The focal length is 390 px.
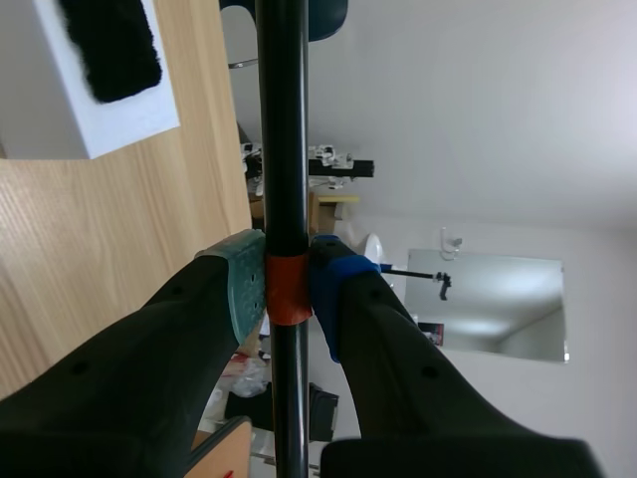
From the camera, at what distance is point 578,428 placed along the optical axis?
2.07 meters

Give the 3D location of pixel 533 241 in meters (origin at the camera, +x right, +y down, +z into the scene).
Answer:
(1.266, 0.028, 2.341)

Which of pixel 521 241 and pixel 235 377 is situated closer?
pixel 235 377

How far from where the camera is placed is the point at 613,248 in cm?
223.0

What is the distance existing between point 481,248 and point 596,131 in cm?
101.3

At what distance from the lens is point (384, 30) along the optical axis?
127.8 centimetres

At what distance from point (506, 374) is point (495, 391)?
115mm

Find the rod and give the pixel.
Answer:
[282,119]

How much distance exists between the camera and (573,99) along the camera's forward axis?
140.3cm

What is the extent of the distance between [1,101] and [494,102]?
156.4 cm

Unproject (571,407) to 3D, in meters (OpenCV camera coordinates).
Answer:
(1.347, 0.932, 2.095)

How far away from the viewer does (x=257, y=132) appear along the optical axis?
1964 mm

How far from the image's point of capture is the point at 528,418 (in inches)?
83.99

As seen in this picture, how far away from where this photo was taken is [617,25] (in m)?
1.12

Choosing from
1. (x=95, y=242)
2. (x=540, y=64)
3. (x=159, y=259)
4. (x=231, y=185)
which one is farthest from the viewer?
(x=540, y=64)

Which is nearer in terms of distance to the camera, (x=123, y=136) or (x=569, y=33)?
(x=123, y=136)

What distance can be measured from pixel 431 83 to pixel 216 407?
2.03 meters

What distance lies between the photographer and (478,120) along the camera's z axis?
5.244 ft
